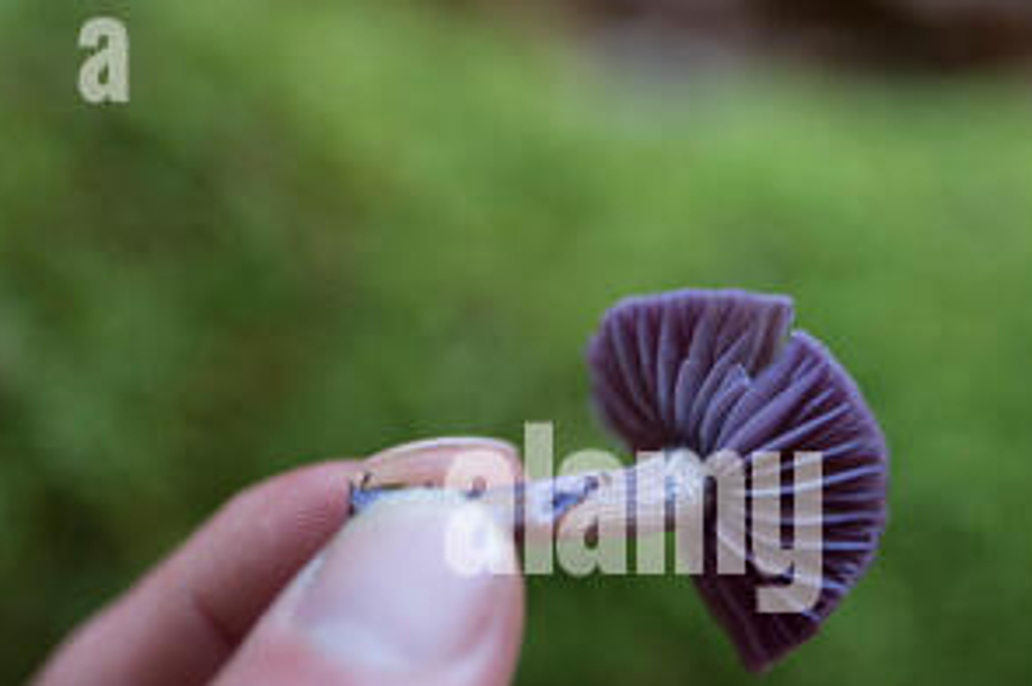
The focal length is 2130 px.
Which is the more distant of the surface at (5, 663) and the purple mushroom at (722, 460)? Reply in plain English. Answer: Measured from the camera, the farther of the surface at (5, 663) and the purple mushroom at (722, 460) is the surface at (5, 663).
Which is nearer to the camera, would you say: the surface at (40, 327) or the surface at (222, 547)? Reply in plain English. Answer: Comparing the surface at (40, 327) with the surface at (222, 547), the nearer to the camera is the surface at (222, 547).
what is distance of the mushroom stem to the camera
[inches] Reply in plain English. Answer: From the viewpoint of this photo, the mushroom stem is 5.8 inches away.
